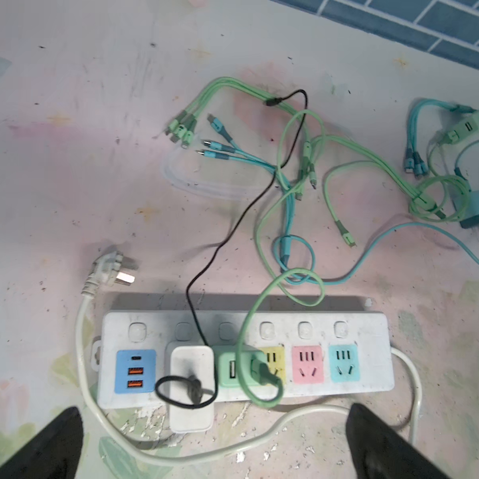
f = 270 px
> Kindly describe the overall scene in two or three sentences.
A white power strip with coloured socket panels lies on a pale surface marked with pink, green and yellow patches. A white adapter and a green adapter are plugged into it, and green, blue and black cables with multiple connectors are spread out above. The strip's own white cord curves around below it to a white plug at the left, and a blue tiled pattern appears in the upper right corner.
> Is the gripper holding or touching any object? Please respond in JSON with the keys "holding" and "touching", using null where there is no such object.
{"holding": null, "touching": null}
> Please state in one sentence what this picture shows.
The picture shows a white power strip with charging adapters and several green, blue, black and white cables on a pale, stained surface, with two dark gripper fingers at the bottom edge.
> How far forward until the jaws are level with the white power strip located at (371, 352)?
approx. 6.1 in
